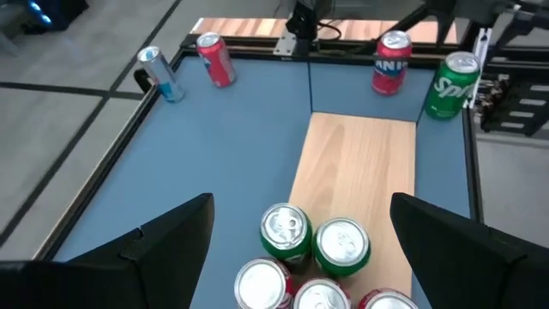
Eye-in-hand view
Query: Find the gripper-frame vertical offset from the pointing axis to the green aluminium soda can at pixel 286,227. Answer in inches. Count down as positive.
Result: 4.9
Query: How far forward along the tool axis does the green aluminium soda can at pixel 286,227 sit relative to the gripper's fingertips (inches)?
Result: 6.6
